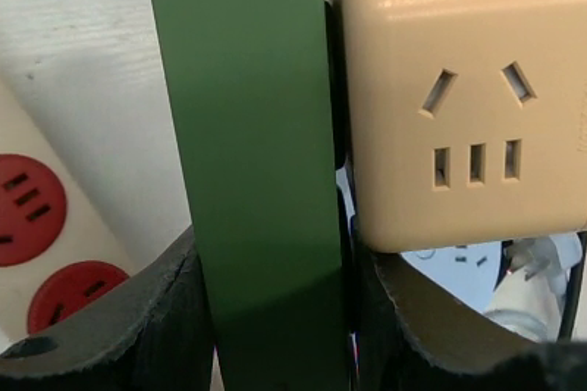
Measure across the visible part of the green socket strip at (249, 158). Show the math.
Real size ~ 2.6 cm
Edges: (183, 164), (332, 152)
Apparent size = sqrt((332 - 183)**2 + (164 - 152)**2) = 149 px
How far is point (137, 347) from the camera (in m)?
0.071
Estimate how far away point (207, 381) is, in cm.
11.5
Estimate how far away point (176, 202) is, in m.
0.242
